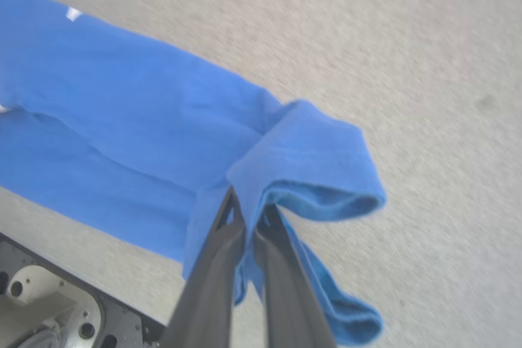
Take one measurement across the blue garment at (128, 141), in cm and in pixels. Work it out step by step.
True size ≈ 15.1 cm
Edge pixels: (89, 225), (173, 47)
Size in the image = √((173 - 89)² + (225 - 47)²) = 197 px
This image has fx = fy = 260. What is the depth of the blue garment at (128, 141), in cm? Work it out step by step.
Depth = focal length × true size / size in the image = 260 × 15.1 / 197 = 19.9 cm
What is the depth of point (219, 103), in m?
0.179
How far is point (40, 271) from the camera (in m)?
0.429
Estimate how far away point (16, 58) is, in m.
0.190
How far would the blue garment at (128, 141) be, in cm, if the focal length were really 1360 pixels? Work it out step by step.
Depth = focal length × true size / size in the image = 1360 × 15.1 / 197 = 104.2 cm
